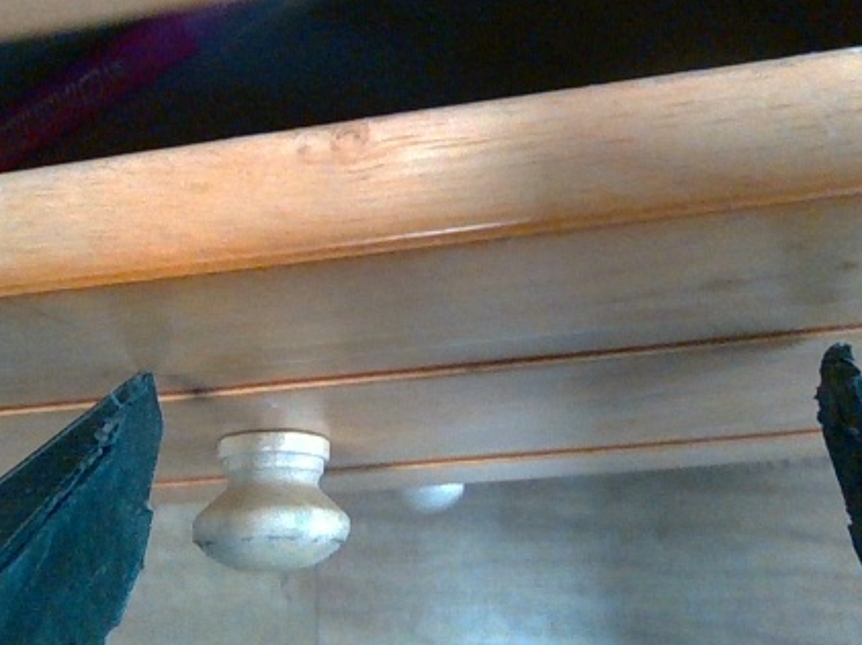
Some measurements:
Q1. Which is nearer the fingertip pads, the pink marker at (64, 107) or the knob at (271, 494)?
A1. the knob

